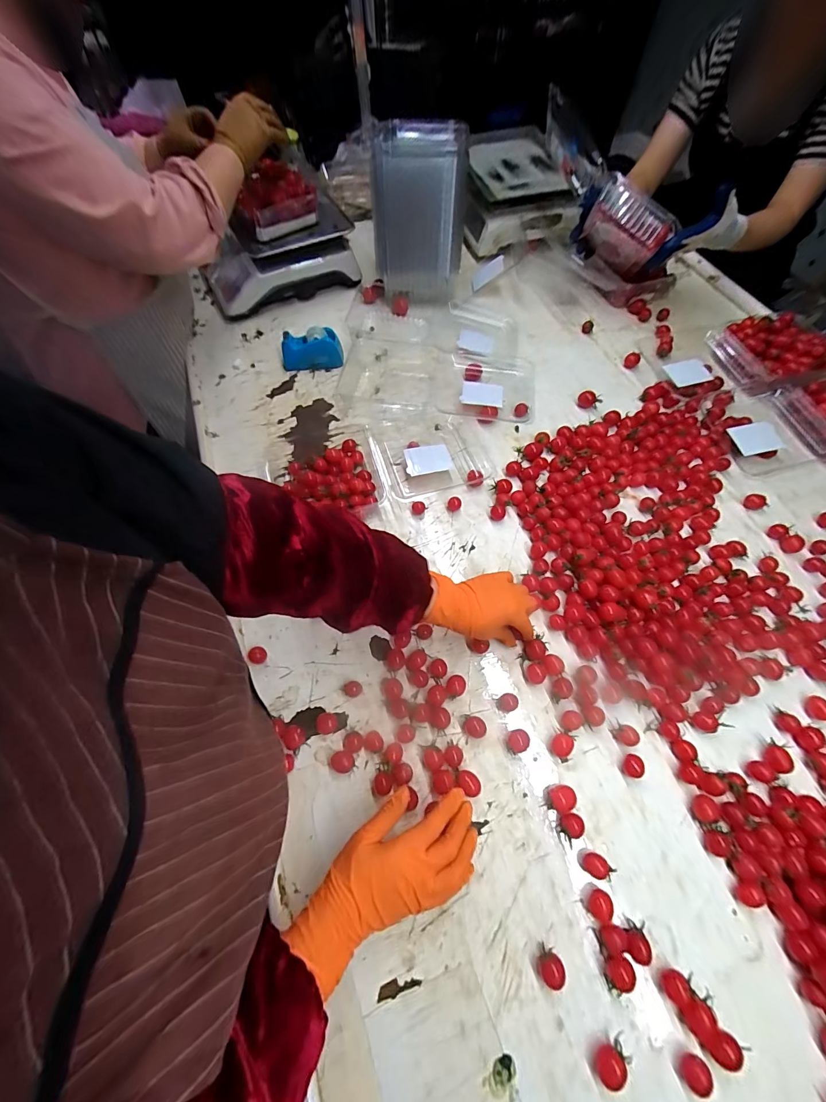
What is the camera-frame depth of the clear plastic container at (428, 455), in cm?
65.8
